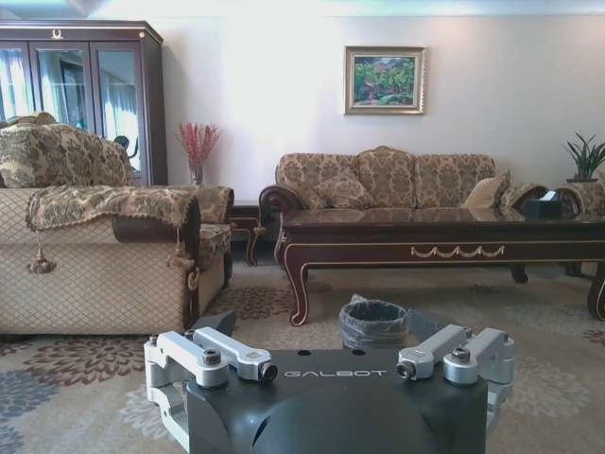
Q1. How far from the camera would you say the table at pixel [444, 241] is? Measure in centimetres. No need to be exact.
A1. 177 cm

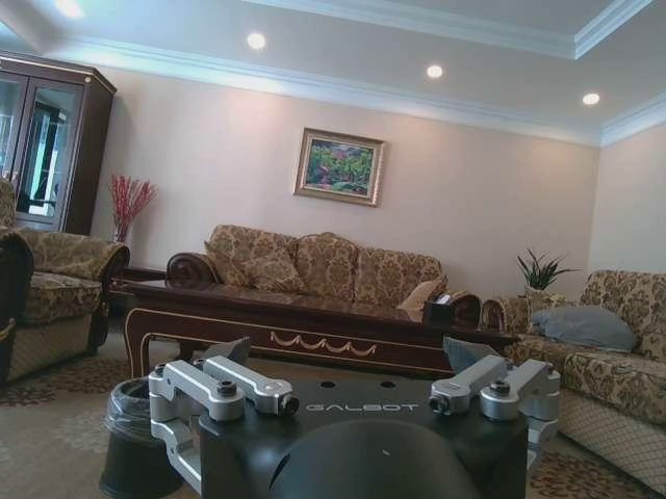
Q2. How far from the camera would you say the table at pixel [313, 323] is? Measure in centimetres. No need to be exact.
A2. 173 cm

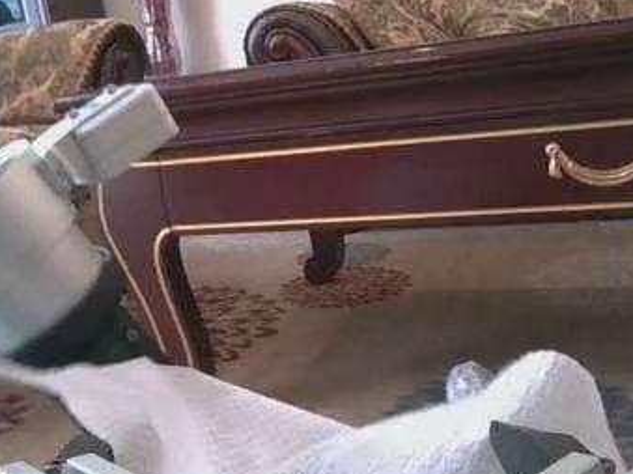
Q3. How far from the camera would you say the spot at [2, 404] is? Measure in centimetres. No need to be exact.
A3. 125 cm

